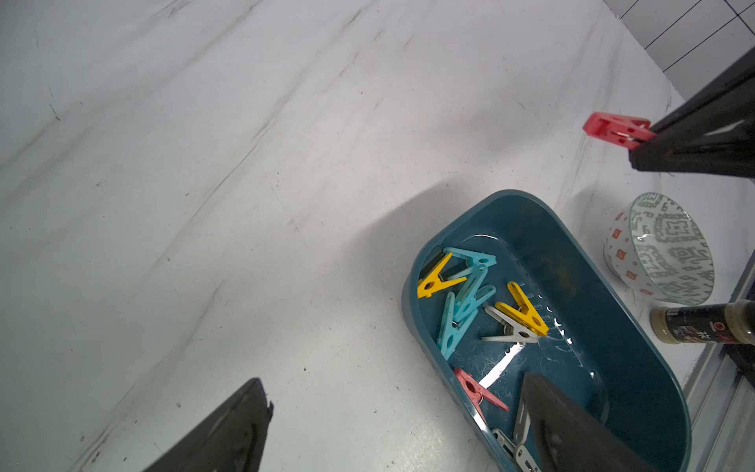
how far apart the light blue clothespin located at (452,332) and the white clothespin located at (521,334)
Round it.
8 cm

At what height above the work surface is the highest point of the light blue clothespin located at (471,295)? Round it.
2 cm

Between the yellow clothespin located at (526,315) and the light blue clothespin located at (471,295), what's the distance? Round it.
6 cm

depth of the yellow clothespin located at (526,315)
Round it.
26 cm

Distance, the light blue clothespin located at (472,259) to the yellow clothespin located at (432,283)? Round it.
5 cm

